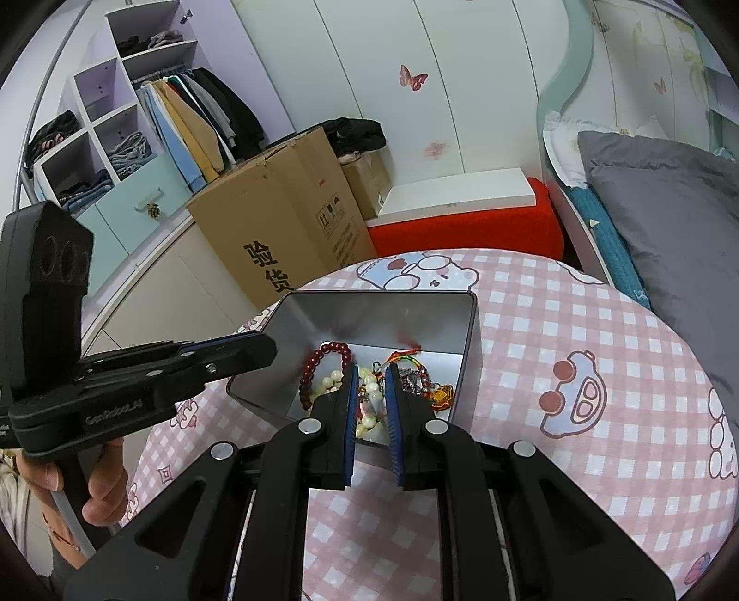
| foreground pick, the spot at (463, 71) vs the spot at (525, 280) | the spot at (525, 280) |
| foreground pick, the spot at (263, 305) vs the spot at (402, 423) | the spot at (402, 423) |
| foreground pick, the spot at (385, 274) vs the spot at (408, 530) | the spot at (408, 530) |
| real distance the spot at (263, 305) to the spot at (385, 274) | 0.910 metres |
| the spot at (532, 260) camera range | 0.235 metres |
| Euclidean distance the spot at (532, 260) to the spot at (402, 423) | 0.221 metres |
